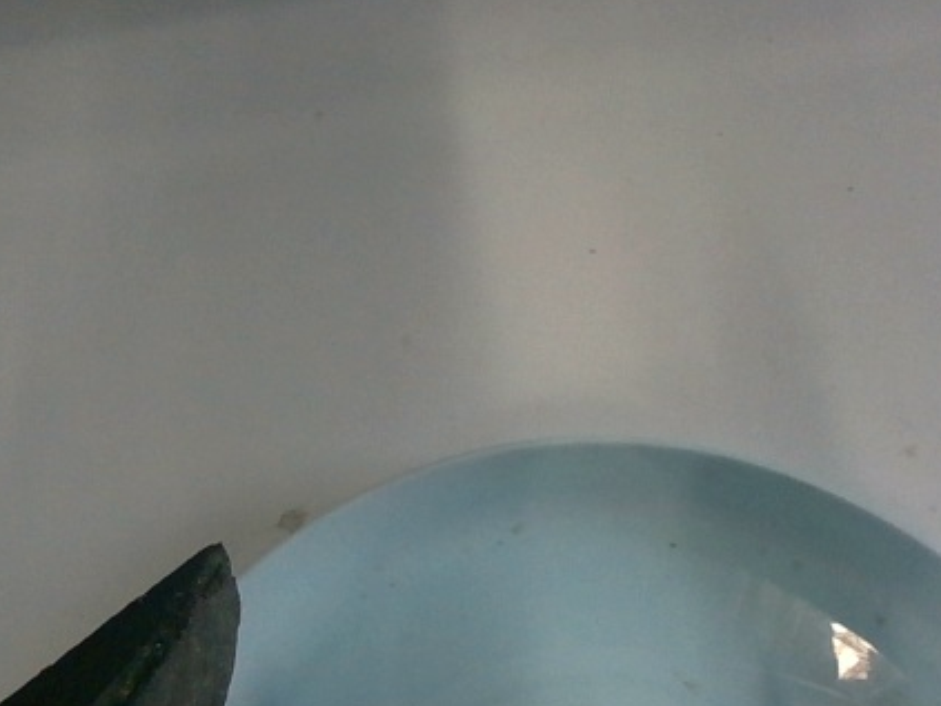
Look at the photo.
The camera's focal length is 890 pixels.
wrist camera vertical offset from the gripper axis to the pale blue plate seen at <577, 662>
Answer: Down by 0.051 m.
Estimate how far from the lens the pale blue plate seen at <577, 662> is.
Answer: ~0.157 m.
